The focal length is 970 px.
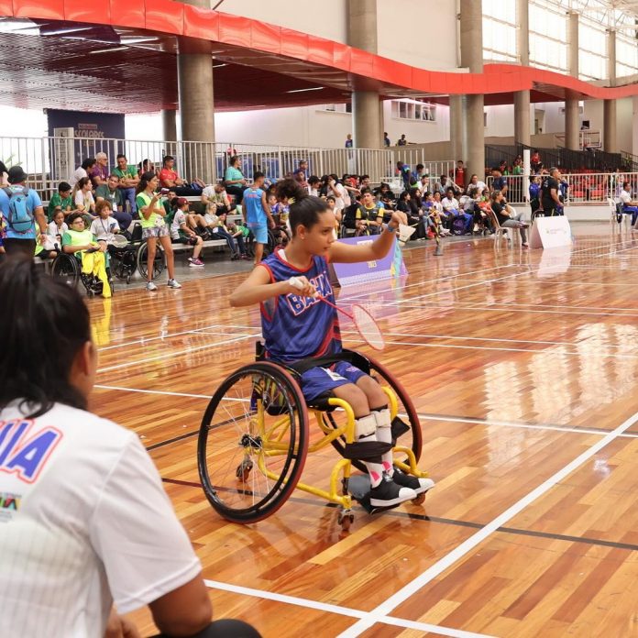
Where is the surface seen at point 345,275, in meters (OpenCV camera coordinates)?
(0.38, -0.63, 13.98)

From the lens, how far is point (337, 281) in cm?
1359

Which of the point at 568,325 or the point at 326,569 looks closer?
the point at 326,569

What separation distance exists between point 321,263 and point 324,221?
0.83 ft

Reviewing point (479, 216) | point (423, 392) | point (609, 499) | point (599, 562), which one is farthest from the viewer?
point (479, 216)

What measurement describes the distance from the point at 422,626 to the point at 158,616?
1669mm

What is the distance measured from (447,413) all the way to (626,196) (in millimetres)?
24464

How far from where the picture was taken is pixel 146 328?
391 inches

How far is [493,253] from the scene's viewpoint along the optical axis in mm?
18844

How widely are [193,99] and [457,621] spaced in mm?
17637

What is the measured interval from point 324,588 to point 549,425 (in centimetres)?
253

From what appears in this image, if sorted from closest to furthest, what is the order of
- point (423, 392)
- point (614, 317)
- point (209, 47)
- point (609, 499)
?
point (609, 499)
point (423, 392)
point (614, 317)
point (209, 47)

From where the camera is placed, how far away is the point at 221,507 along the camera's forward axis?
13.7ft

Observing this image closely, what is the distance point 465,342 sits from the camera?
864 centimetres

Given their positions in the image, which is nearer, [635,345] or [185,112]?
[635,345]

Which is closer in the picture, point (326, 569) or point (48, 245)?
point (326, 569)

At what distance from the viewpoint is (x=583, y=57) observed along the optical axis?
48281 mm

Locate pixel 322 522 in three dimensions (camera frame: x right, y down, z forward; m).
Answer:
(0.01, 0.87, 4.15)

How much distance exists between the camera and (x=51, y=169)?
15.7 metres

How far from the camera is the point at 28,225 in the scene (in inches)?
432

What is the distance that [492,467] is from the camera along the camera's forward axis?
4793mm

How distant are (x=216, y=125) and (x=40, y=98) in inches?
304

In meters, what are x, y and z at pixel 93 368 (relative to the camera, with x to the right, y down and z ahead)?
(-0.39, 0.08, 1.67)
